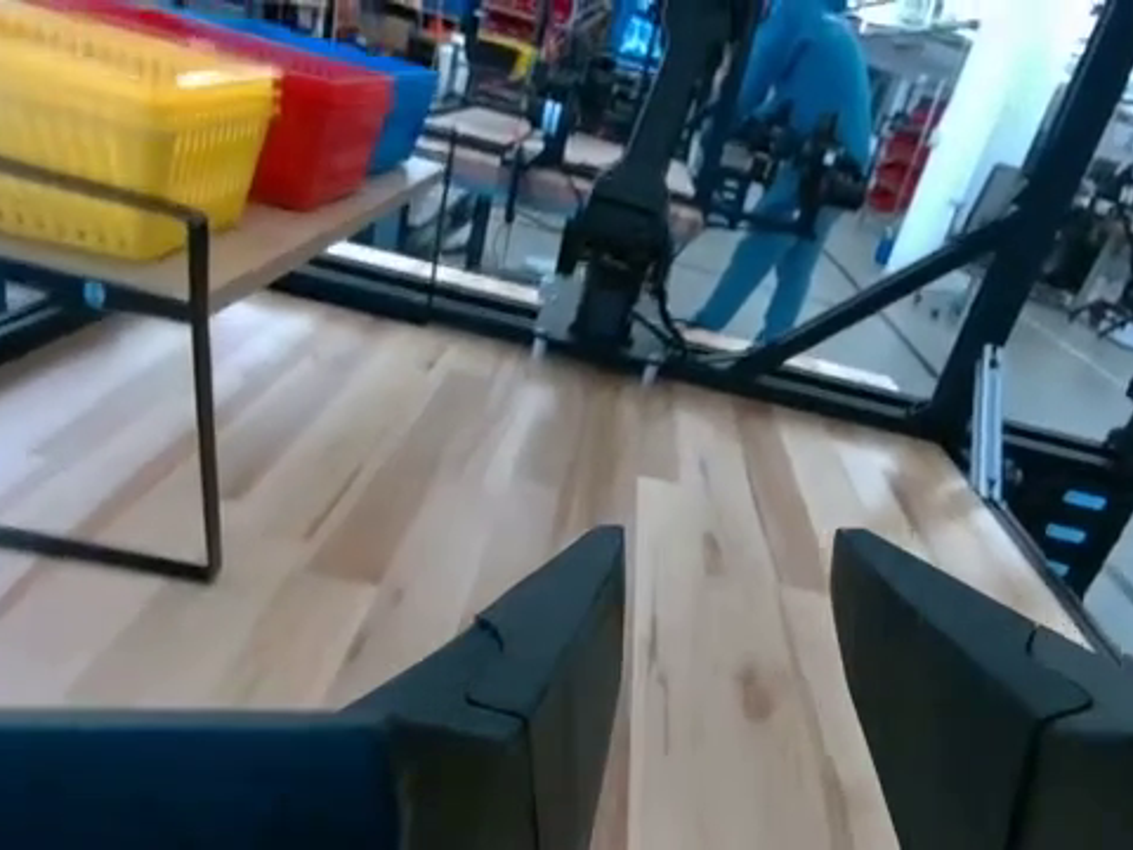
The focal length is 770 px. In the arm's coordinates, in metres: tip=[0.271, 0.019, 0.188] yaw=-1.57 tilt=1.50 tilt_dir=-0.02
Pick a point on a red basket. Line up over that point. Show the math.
Red basket: pixel (333, 95)
Going straight down, the gripper lands: below the image
Offset right in the image ≈ -0.196 m
Offset up in the image ≈ 0.336 m
Image right, in the arm's axes = (cos(yaw), sin(yaw)) = (cos(-1.57), sin(-1.57)) = (0.001, -1.000)
Image up, in the arm's axes = (-sin(yaw), cos(yaw)) = (1.000, 0.001)
Move = offset right · image right + offset up · image up = -0.196 · (0.001, -1.000) + 0.336 · (1.000, 0.001) = (0.336, 0.196) m
Target = tip + move = (0.271, 0.019) + (0.336, 0.196) = (0.607, 0.215) m
Length of the move = √(0.336² + 0.196²) = 0.389 m
Lined up to begin with (within 0.02 m)? 0.389 ≥ 0.02, so no
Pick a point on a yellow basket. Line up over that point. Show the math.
Yellow basket: pixel (62, 93)
Going straight down, the gripper lands: below the image
Offset right in the image ≈ -0.231 m
Offset up in the image ≈ 0.193 m
Image right, in the arm's axes = (cos(yaw), sin(yaw)) = (cos(-1.57), sin(-1.57)) = (0.001, -1.000)
Image up, in the arm's axes = (-sin(yaw), cos(yaw)) = (1.000, 0.001)
Move = offset right · image right + offset up · image up = -0.231 · (0.001, -1.000) + 0.193 · (1.000, 0.001) = (0.193, 0.231) m
Target = tip + move = (0.271, 0.019) + (0.193, 0.231) = (0.464, 0.250) m
Length of the move = √(0.193² + 0.231²) = 0.301 m
Lined up to begin with (within 0.02 m)? 0.301 ≥ 0.02, so no
